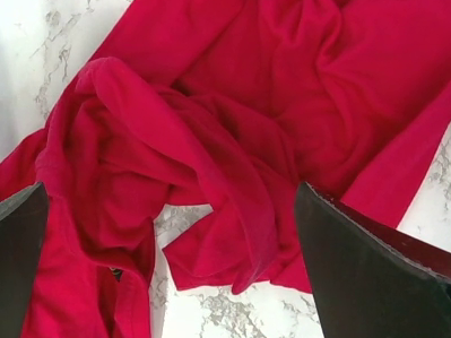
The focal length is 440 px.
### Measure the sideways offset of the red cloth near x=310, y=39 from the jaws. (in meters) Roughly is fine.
right: 0.09 m

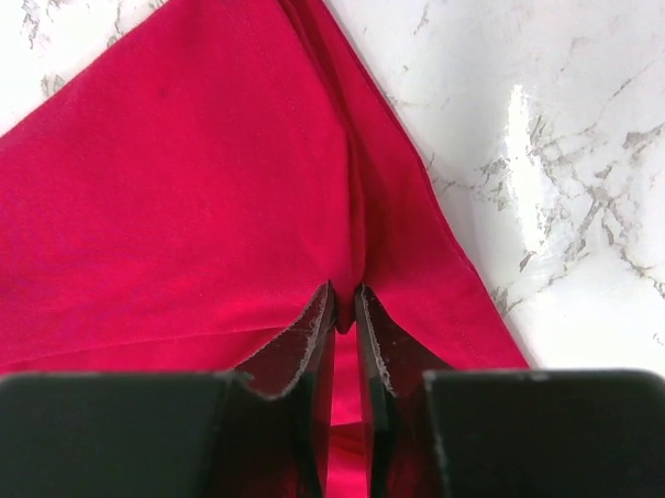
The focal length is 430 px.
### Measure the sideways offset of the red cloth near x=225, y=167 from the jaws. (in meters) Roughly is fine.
left: 0.04 m

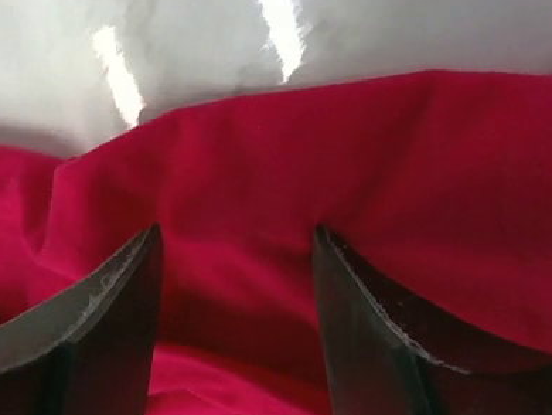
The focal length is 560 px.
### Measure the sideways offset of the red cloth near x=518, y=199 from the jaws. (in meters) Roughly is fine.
right: 0.06 m

